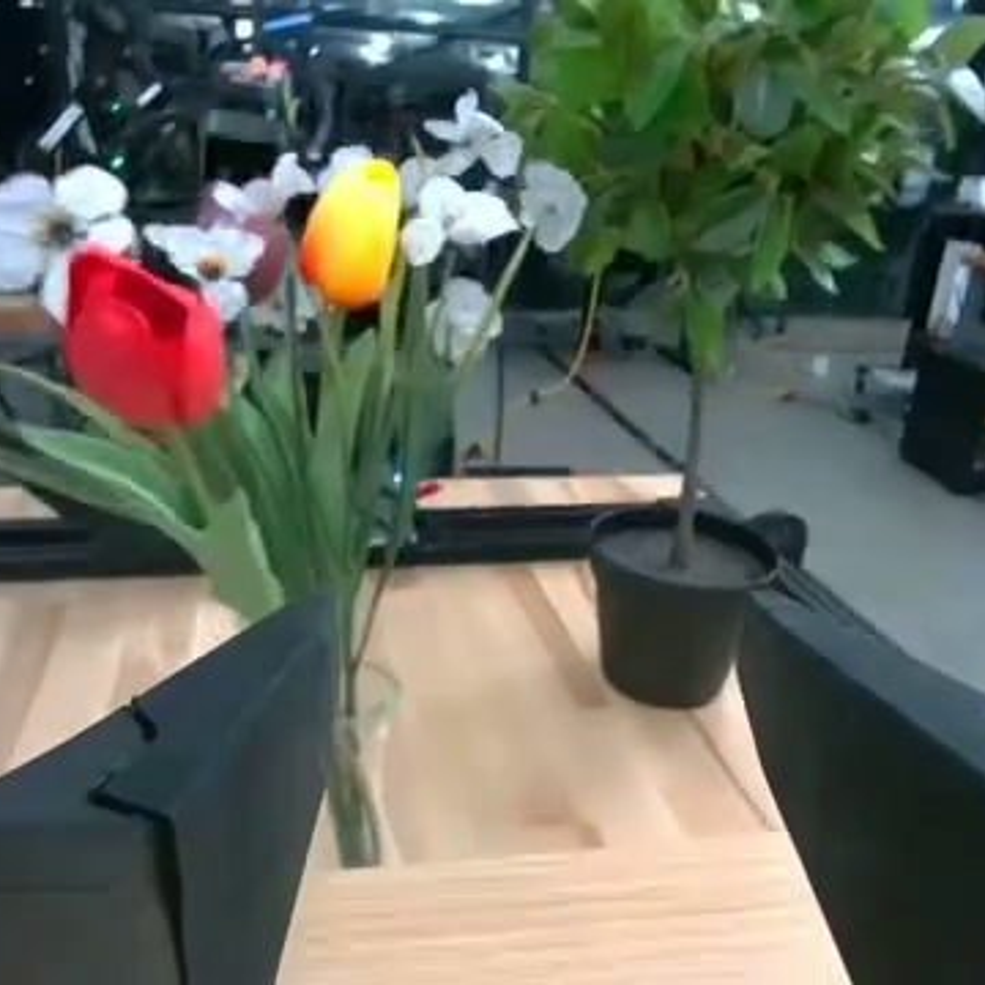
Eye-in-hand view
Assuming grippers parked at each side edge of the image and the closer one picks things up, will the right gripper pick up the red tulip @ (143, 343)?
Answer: No.
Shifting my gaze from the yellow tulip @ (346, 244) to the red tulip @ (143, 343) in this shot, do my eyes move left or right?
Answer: Left.
